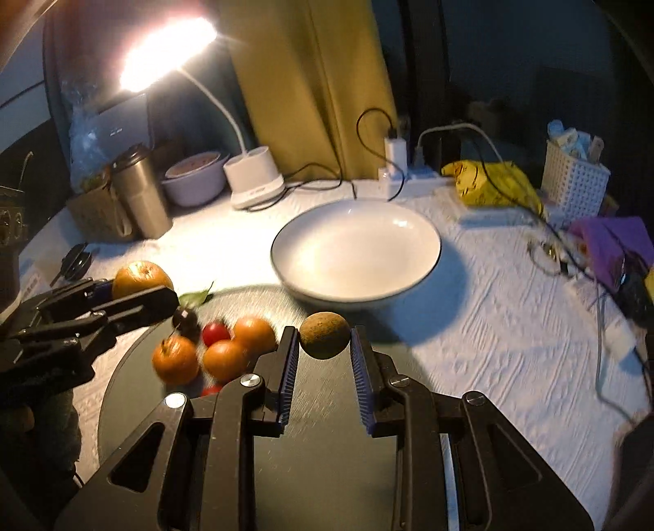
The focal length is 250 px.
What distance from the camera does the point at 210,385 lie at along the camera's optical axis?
18.0 cm

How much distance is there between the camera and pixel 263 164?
1.358 ft

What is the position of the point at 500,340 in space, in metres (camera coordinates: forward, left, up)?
(0.171, -0.151, -0.063)

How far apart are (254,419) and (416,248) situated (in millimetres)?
234

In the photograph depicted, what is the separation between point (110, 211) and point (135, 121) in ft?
0.761

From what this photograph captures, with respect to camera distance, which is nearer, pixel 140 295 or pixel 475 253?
pixel 140 295

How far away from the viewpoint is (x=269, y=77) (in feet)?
1.025

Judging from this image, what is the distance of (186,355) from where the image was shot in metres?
0.172

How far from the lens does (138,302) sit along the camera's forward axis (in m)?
0.105

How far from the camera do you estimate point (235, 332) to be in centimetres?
18.9

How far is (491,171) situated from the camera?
26.6 cm

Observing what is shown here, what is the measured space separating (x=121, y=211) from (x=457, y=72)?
25.53 inches

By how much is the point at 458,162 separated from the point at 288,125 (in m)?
0.283

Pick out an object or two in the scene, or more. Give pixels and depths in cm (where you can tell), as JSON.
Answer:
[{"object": "metal tumbler", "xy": [141, 196], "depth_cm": 32.4}, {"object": "small brown round fruit", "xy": [324, 334], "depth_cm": 11.3}, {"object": "white basket", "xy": [574, 179]}, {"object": "empty white bowl", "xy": [355, 251], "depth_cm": 27.9}, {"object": "lilac bowl", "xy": [196, 179], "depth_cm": 38.8}, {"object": "lit desk lamp", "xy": [254, 179], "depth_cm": 42.4}]

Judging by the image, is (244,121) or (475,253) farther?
(244,121)

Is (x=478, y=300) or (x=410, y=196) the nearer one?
(x=478, y=300)

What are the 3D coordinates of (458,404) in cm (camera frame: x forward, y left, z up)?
(6.4, -4.3, -4.4)

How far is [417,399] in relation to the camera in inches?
2.61
